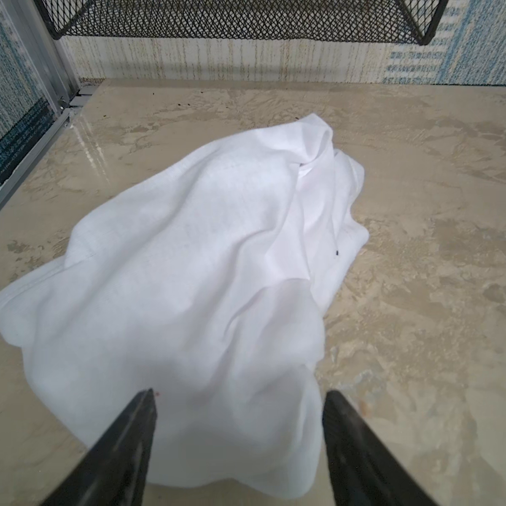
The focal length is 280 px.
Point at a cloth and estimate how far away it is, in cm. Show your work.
Position in the image: (181, 302)
Opposite edges: (141, 182), (314, 479)
Span in pixels = sqrt((314 - 141)**2 + (479 - 182)**2) = 344 px
True span ~ 16.1 cm
Distance from the camera = focal length * true span / span in pixels = 280 * 16.1 / 344 = 13.1 cm
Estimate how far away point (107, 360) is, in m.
0.129
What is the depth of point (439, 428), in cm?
14.4
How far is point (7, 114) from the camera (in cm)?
33.7
